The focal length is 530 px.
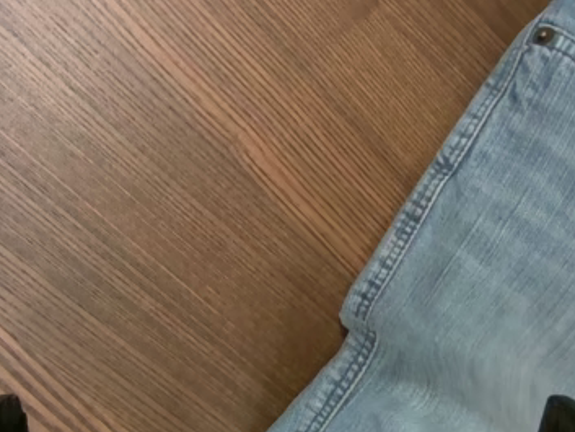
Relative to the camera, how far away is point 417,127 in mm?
257

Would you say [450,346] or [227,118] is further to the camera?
[450,346]

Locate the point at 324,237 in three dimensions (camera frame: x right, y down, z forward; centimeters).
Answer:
(1.7, 1.0, 24.6)

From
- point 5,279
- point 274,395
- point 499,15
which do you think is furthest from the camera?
point 499,15

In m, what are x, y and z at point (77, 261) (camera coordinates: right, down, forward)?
(-0.089, 0.019, 0.223)

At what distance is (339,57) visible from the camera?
0.814 feet

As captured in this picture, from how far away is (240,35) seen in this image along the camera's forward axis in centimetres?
23.8

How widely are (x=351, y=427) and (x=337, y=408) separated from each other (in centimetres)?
1.2

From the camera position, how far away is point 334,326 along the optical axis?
0.25 metres

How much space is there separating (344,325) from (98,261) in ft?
0.38

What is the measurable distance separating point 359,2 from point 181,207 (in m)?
0.13

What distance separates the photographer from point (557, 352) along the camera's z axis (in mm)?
271

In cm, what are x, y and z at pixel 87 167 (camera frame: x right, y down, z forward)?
(-8.5, -2.0, 22.4)

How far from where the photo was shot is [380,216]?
0.25 metres

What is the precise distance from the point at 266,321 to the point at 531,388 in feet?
0.47

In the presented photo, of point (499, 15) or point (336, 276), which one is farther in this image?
point (499, 15)

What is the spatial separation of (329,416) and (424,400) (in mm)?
48

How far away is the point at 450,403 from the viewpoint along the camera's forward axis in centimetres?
25.7

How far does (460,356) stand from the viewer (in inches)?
10.19

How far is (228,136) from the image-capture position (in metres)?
0.24

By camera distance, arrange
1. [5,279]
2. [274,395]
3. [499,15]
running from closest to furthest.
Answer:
[5,279] → [274,395] → [499,15]

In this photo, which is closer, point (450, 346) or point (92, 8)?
point (92, 8)
